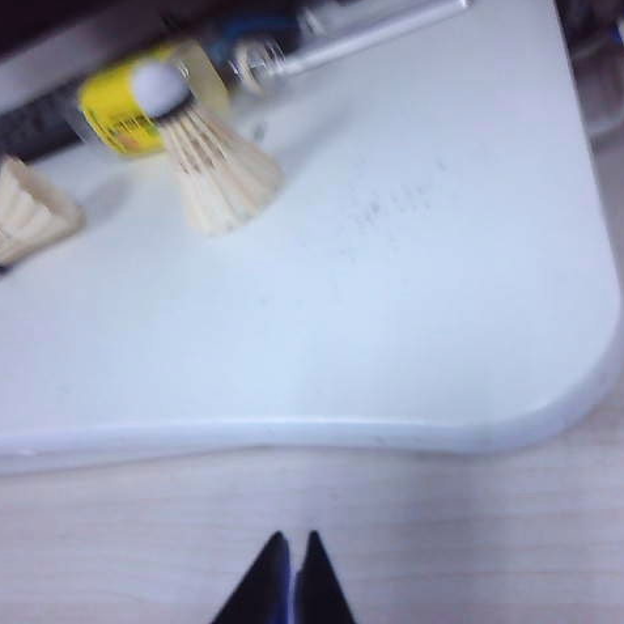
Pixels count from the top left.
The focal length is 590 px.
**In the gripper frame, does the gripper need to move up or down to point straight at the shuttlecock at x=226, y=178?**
down

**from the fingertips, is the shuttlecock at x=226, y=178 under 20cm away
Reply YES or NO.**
NO

